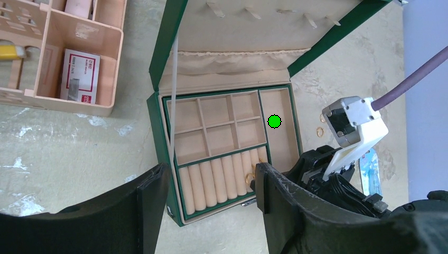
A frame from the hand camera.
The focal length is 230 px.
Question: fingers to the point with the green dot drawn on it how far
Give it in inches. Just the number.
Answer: 10.0

